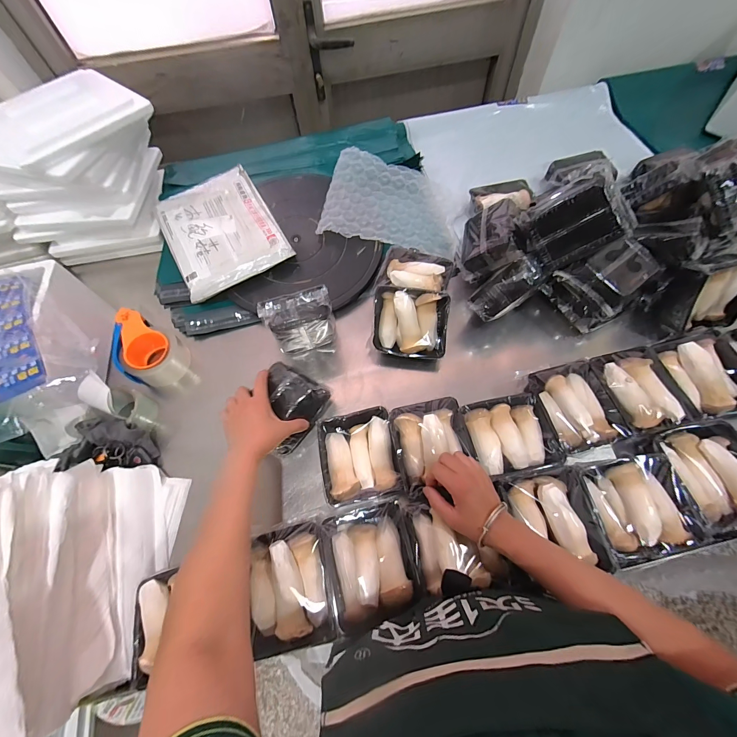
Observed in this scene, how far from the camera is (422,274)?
0.66 meters

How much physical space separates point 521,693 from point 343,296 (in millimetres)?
625

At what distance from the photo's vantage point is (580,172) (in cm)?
59.8

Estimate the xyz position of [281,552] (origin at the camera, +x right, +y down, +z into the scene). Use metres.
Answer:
(-0.120, 0.255, 0.445)

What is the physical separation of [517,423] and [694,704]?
1.212 feet

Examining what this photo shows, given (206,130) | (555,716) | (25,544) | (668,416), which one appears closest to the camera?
(555,716)

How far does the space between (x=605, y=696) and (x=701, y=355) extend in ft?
1.92

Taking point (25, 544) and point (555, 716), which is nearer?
point (555, 716)

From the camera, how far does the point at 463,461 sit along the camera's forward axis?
46.9 centimetres

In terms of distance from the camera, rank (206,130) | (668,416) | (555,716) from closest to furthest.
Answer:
(555,716) < (668,416) < (206,130)

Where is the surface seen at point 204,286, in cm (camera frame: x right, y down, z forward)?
(-33.8, -16.9, 66.2)

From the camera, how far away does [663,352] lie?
56.4cm

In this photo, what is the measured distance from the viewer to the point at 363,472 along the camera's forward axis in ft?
1.69

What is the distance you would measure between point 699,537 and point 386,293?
0.59m

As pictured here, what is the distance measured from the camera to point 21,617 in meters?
0.34

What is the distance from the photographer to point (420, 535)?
46.7 centimetres

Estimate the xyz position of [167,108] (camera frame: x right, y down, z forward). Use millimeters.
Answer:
(-586, -760, 940)

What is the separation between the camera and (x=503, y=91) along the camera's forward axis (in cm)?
108.5

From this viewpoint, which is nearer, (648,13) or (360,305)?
(360,305)

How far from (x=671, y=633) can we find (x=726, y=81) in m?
1.52

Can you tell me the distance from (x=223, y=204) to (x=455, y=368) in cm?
65.3

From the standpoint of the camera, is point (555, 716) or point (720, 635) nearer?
point (555, 716)

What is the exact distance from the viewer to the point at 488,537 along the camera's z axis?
1.375ft
